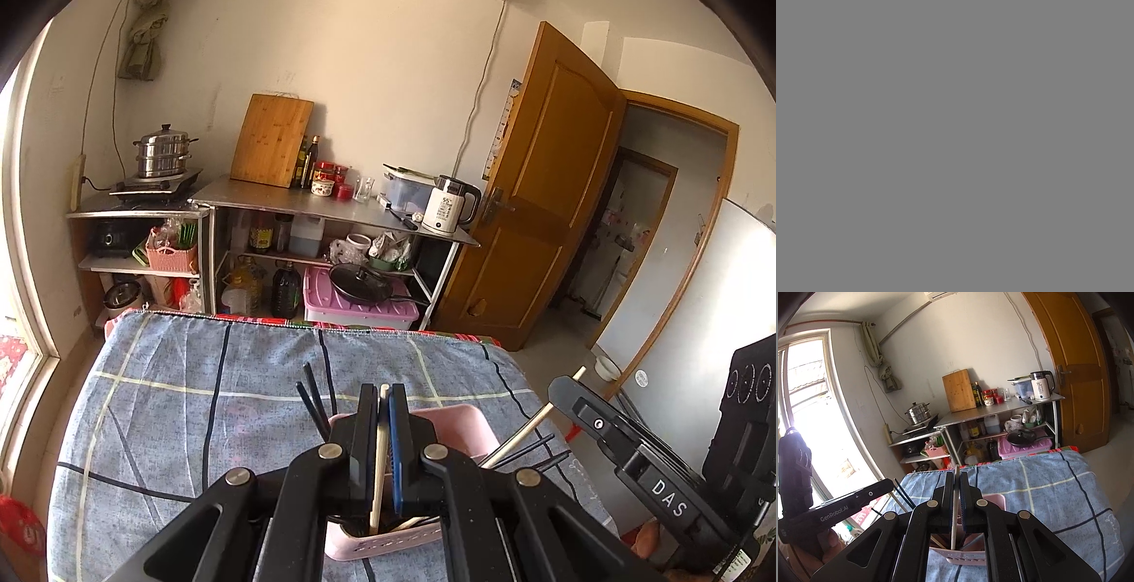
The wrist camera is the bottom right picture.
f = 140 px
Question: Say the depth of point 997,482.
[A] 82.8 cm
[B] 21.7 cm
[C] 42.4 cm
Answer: [C]

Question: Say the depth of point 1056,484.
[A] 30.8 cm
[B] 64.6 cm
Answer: [A]

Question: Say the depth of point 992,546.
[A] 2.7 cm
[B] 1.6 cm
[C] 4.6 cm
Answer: [C]

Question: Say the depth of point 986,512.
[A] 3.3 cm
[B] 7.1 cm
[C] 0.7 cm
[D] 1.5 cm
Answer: [B]

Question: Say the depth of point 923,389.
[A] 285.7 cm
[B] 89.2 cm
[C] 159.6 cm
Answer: [C]

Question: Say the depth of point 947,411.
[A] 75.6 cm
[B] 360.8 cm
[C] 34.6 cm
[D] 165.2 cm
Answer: [D]

